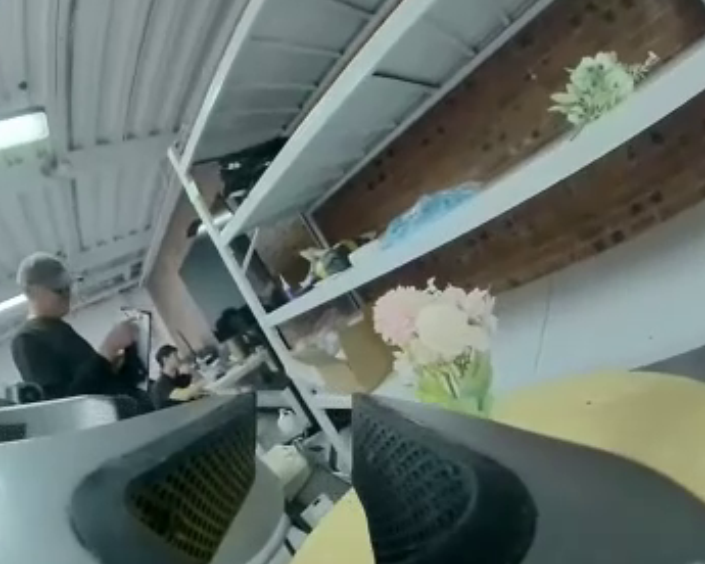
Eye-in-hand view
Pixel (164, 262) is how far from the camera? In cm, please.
410.1 cm
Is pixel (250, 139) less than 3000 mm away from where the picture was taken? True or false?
True
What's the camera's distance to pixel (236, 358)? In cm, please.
273.6 cm
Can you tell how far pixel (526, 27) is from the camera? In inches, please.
33.7 in
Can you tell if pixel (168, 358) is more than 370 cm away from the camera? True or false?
False
